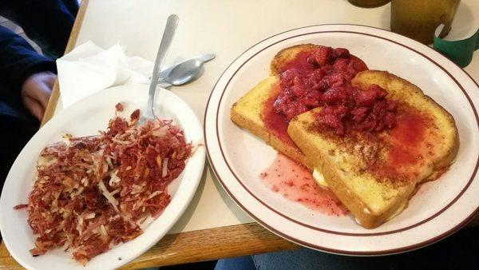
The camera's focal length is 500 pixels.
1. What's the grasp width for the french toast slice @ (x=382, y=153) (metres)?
Approximately 0.118 m
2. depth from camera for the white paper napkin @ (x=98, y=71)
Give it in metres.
Approximately 0.561 m
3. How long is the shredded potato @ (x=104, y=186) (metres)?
Approximately 0.169 m
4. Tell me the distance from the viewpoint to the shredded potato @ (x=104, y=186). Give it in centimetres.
Approximately 44.2 cm
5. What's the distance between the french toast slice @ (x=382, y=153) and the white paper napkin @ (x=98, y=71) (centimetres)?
Approximately 32.2 cm
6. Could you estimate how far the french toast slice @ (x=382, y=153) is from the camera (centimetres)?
Approximately 42.1 cm
